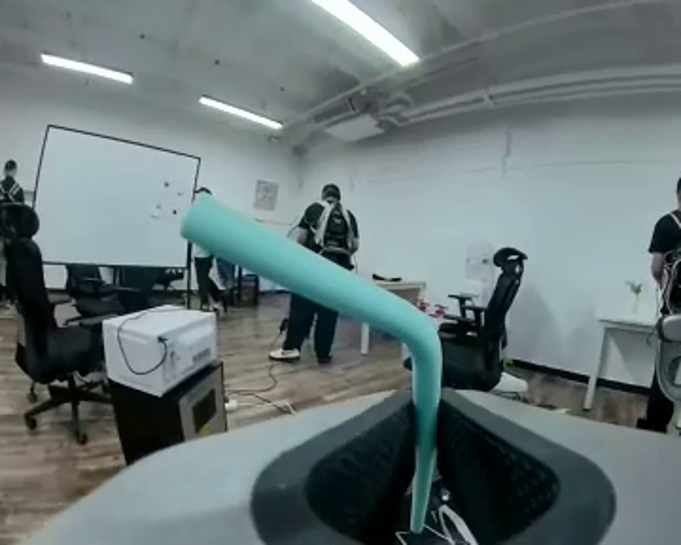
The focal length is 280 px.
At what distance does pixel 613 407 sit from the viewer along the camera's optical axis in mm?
1508

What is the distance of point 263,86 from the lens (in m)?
4.129

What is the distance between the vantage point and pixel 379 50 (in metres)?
2.899

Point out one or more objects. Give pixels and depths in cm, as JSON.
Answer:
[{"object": "bent teal straw", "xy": [313, 273], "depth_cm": 7.8}]

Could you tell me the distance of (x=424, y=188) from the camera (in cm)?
359.2

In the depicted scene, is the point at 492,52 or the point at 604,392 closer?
the point at 604,392

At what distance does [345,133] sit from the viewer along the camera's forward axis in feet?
14.387

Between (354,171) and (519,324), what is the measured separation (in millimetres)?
3572

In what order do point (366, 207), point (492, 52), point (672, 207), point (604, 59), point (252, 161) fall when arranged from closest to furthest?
point (672, 207)
point (604, 59)
point (492, 52)
point (366, 207)
point (252, 161)

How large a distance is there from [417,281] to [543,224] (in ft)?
5.722

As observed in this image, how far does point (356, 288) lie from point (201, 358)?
1.455 metres

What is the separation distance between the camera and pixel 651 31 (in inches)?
43.52

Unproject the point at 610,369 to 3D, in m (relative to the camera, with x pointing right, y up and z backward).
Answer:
(2.397, -0.987, -1.818)

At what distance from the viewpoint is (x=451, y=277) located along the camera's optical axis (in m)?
3.256

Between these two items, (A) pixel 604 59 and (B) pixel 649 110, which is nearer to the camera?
(B) pixel 649 110

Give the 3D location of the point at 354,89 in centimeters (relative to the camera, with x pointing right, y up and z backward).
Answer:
(7.4, 219.5, -310.3)

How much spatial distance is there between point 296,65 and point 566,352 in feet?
16.025

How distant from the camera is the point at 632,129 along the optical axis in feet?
5.194
